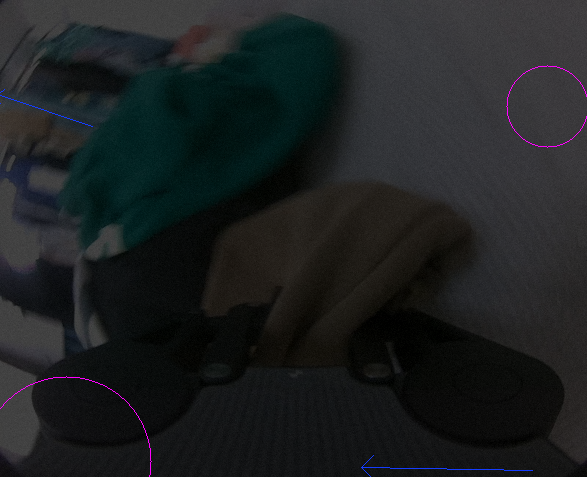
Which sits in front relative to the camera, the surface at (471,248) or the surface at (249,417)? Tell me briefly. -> The surface at (249,417), by the look of it.
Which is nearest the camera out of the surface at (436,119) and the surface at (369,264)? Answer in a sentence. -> That would be the surface at (369,264).
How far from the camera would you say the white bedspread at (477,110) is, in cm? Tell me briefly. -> 11.7 centimeters, roughly.
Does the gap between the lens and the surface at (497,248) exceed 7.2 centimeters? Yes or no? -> yes
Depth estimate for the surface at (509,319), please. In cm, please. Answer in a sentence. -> It's roughly 8.7 centimeters from the lens.
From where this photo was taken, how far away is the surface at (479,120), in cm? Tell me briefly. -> Somewhere near 11.6 centimeters.
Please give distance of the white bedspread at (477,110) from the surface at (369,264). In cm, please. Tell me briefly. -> 11.3 centimeters or so.
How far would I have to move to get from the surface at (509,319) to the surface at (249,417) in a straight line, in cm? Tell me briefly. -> About 10.9 centimeters apart.
